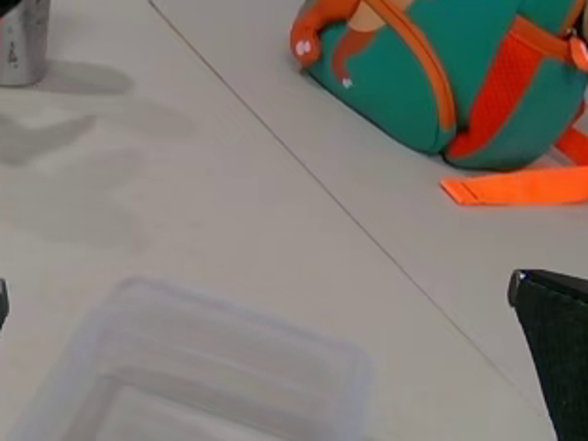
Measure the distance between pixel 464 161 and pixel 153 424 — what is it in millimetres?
347

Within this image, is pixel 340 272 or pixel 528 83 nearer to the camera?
pixel 340 272

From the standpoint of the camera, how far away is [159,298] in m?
0.34

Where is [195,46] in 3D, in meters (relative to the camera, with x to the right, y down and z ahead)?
(-0.086, -0.151, 0.640)

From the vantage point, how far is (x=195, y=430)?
28.7 cm

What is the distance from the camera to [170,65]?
0.59 m

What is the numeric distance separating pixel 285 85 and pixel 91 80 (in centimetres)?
16.4

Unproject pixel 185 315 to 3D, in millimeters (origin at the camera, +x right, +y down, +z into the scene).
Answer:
(-49, 43, 330)

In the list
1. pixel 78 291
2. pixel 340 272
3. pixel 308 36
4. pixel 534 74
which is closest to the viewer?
pixel 78 291

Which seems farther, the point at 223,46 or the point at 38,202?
the point at 223,46

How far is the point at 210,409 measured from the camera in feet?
0.98

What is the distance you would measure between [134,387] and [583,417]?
23.3 centimetres

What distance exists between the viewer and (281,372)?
324 millimetres

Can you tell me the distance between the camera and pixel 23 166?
1.345 feet

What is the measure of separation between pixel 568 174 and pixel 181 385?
0.37m

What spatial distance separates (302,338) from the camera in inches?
12.50

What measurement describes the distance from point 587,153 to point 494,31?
137 millimetres

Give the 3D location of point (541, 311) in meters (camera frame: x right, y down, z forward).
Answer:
(0.032, 0.012, 0.100)

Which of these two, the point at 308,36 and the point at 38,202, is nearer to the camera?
the point at 38,202

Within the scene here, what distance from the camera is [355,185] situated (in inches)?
19.70

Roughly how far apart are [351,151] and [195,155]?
0.410ft

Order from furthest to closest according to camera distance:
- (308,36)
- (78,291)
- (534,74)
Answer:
(308,36) > (534,74) > (78,291)

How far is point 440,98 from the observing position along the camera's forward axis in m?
0.54
